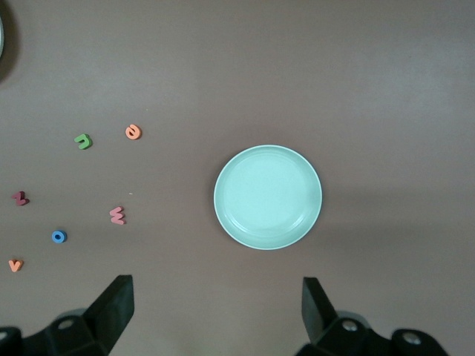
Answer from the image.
Q: Tell me the distance from the viewpoint to the round mint-green plate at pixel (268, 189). Say it as you would aloud.
A: Fifty-four centimetres.
Q: Relative to my gripper, is the round mint-green plate on the left or the right?
A: Right.
